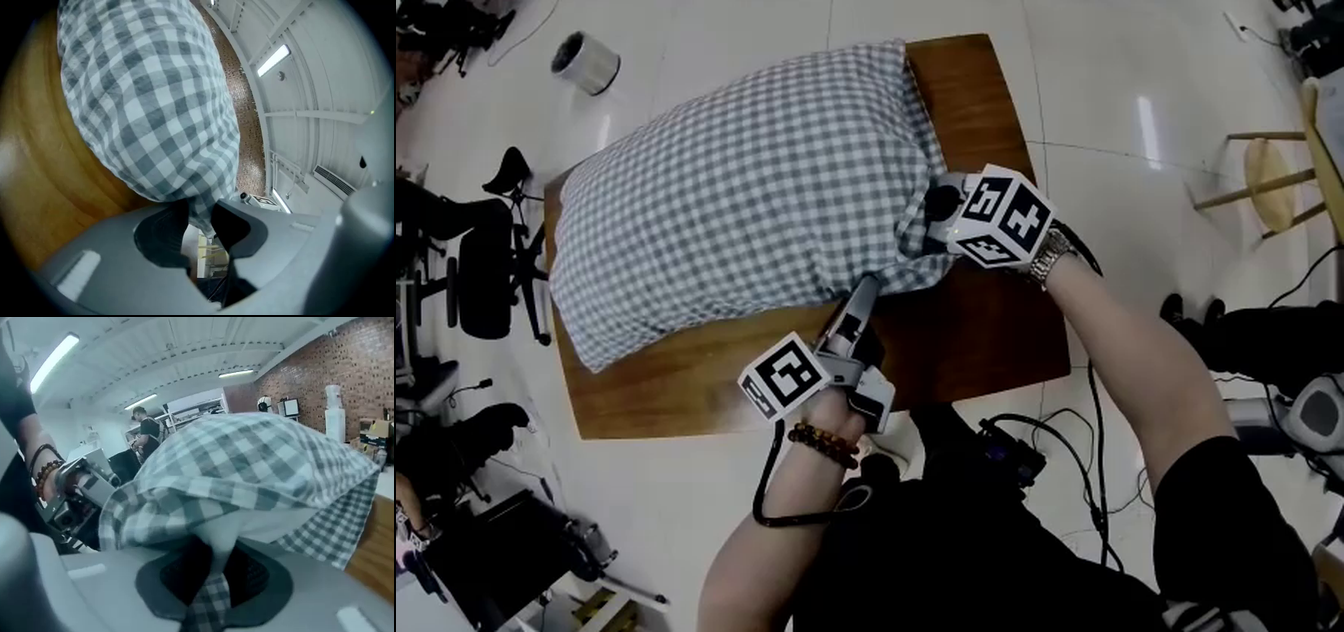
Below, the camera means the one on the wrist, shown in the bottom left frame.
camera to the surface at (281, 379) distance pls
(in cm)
262.2
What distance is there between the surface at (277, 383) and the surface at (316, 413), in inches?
68.6
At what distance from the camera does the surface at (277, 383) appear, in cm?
285.4
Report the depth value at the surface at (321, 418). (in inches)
73.6
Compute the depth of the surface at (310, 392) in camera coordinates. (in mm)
1867
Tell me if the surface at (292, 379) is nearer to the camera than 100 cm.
no
